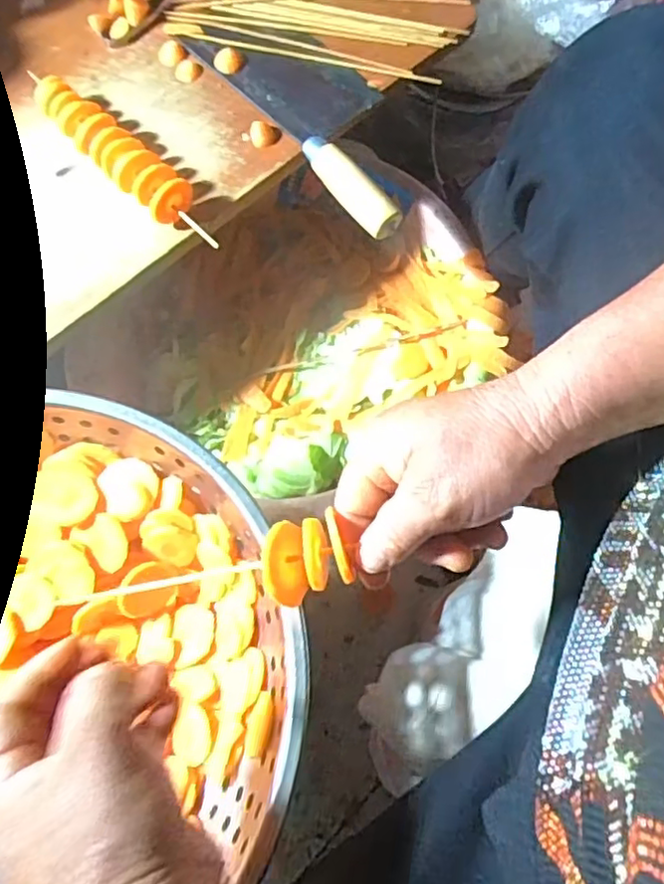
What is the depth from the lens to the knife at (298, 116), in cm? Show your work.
Edge pixels: (179, 37), (380, 240)
True span across the line of sight ≈ 24.1 cm
Apparent span = √((380 - 179)² + (240 - 37)²) = 286 px
Focal length ≈ 630 px
Depth = focal length × true span / apparent span = 630 × 24.1 / 286 = 53.1 cm
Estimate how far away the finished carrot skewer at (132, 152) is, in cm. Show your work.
Edge pixels: (30, 77), (217, 241)
True span across the line of sight ≈ 19.1 cm
Apparent span = √((217 - 30)² + (241 - 77)²) = 249 px
Depth = focal length × true span / apparent span = 630 × 19.1 / 249 = 48.3 cm
